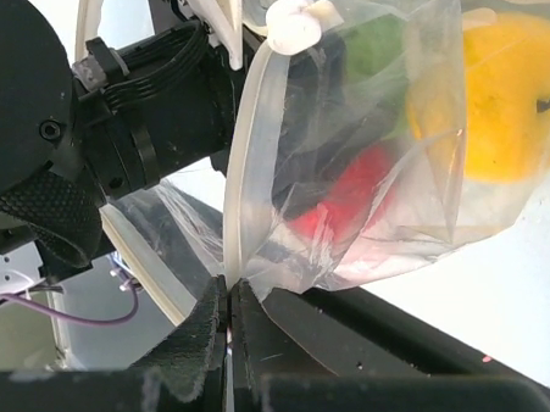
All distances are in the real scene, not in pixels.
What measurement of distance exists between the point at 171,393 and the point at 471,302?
324mm

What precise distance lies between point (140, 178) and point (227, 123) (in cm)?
4.3

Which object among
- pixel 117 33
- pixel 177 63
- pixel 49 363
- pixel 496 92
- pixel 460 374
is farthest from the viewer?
pixel 49 363

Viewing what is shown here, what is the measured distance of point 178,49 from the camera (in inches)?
7.53

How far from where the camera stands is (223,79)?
191 millimetres

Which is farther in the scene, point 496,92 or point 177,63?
point 496,92

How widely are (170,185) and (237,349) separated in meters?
0.448

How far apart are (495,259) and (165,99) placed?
0.230 metres

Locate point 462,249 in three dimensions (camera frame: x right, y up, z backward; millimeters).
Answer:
(121, -28, -316)

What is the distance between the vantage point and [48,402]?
30 millimetres

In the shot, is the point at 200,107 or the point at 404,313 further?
the point at 404,313

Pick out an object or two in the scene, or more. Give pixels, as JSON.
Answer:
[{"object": "zip-top bag", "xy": [248, 166]}]

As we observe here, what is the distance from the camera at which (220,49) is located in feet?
0.611

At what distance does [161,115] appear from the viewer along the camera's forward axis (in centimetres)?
18.7

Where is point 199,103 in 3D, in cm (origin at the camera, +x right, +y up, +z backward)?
(-3.1, 4.2, -19.2)

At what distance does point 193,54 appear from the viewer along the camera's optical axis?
18.6 cm

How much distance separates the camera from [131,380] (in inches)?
1.25

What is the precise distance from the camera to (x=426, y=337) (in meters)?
0.359
